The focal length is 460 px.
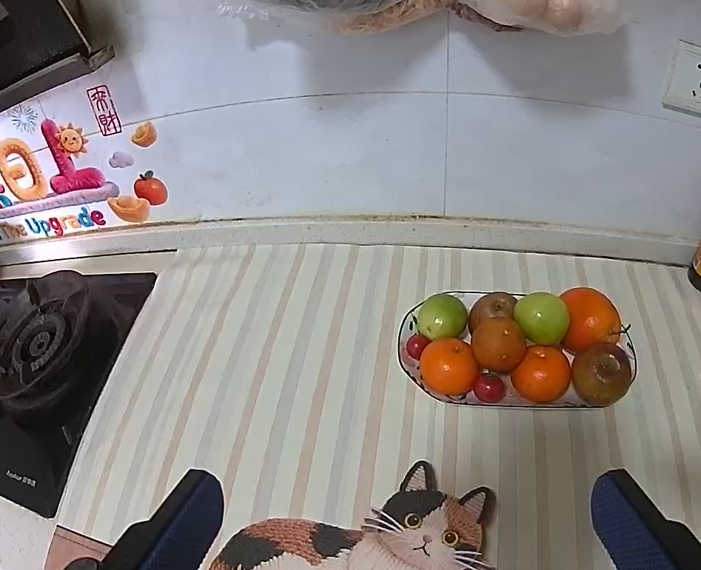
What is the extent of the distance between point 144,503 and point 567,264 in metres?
0.626

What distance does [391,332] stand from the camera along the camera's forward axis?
548mm

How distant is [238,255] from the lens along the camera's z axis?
2.251 ft

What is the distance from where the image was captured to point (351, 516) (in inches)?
15.51

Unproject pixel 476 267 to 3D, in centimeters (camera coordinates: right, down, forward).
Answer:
(17.2, -2.6, 61.0)

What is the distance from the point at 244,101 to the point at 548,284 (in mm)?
465

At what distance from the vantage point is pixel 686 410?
41.0cm

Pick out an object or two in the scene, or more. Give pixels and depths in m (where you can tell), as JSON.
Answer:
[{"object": "cat-shaped mat", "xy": [349, 566], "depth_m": 0.358}, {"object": "oval white plate", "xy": [628, 388]}, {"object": "gas stove", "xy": [16, 356], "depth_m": 0.570}]

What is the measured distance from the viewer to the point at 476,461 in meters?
0.417

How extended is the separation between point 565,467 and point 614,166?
1.263ft

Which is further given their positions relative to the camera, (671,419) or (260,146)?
(260,146)

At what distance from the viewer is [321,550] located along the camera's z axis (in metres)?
0.373

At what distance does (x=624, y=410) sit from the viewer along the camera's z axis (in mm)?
428

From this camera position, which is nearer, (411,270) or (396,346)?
(396,346)

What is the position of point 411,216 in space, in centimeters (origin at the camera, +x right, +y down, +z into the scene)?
(8.4, -9.7, 63.3)

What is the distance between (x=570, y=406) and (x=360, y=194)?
38.5 centimetres

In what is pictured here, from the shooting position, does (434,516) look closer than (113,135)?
Yes

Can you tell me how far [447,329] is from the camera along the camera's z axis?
0.476 metres
